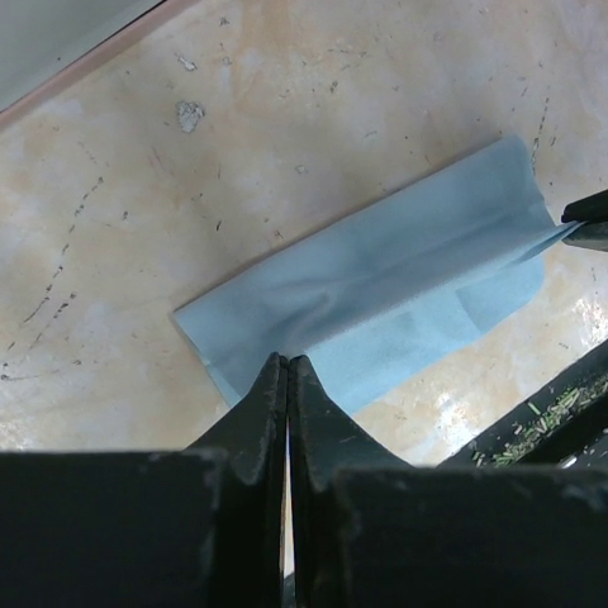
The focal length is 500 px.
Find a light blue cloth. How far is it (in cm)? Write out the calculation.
Location: (414, 275)
Edge pixels: (219, 388), (542, 198)
Span in pixels = sqrt((542 - 219)**2 + (388 - 198)**2) = 375 px
Physical span ~ 13.8 cm
Depth = focal length * physical span / span in pixels = 500 * 13.8 / 375 = 18.4 cm
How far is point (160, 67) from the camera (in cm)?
14.5
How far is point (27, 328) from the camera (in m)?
0.149
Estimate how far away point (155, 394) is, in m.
0.165
